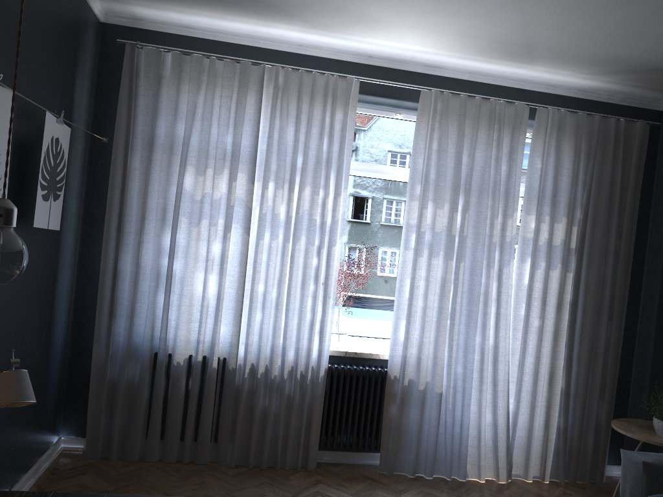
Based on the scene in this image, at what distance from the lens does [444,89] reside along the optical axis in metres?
4.31

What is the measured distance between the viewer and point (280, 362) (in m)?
4.01

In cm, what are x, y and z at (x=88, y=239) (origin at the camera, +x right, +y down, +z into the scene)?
(-167, -12, 396)

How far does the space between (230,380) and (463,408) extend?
5.52 feet

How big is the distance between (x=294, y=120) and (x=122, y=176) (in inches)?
47.8

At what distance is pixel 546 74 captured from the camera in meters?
4.17

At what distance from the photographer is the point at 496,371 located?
417 centimetres

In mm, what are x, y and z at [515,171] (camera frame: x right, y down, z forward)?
(1343, -626, 4186)

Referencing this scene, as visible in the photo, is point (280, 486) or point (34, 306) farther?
point (280, 486)

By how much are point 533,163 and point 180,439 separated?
3210mm

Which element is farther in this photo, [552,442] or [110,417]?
[552,442]

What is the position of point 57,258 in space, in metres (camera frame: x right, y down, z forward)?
(-1.68, 0.01, 3.53)

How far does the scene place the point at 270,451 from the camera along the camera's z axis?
4.02 m

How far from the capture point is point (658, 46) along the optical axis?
3479 mm

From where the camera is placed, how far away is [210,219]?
391 centimetres

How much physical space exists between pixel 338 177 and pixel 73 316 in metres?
2.07

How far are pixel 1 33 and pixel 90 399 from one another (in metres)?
2.33

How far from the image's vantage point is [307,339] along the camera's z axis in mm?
4018

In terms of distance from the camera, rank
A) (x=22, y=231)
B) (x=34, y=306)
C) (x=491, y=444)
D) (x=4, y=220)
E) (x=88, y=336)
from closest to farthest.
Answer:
(x=4, y=220)
(x=22, y=231)
(x=34, y=306)
(x=88, y=336)
(x=491, y=444)

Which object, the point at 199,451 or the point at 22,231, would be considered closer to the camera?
the point at 22,231

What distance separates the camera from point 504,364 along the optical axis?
420 cm

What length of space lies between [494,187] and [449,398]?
5.12 feet

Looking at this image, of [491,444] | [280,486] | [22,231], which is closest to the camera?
[22,231]
